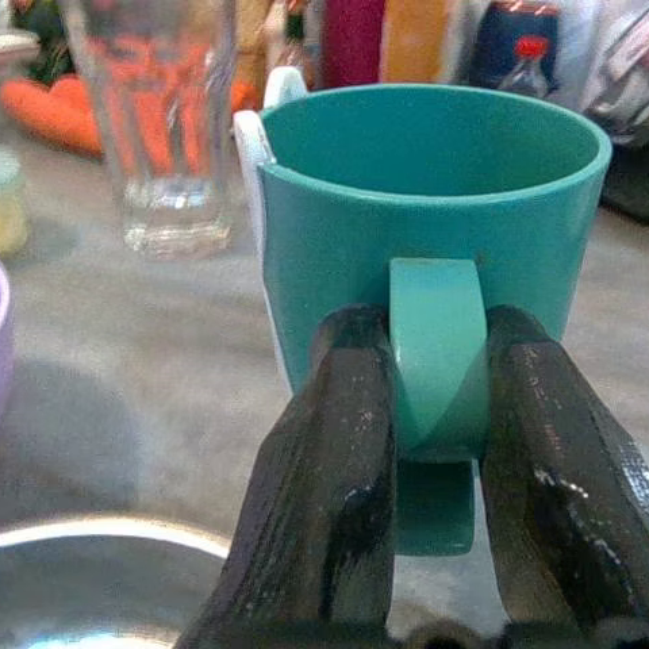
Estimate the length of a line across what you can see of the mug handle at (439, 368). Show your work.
True span ~ 4.9 cm
Edges: (436, 260), (445, 553)
Apparent span = sqrt((445 - 436)**2 + (553 - 260)**2) = 293 px
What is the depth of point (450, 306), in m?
0.084
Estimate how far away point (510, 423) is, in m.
0.067
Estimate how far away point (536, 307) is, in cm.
10.8
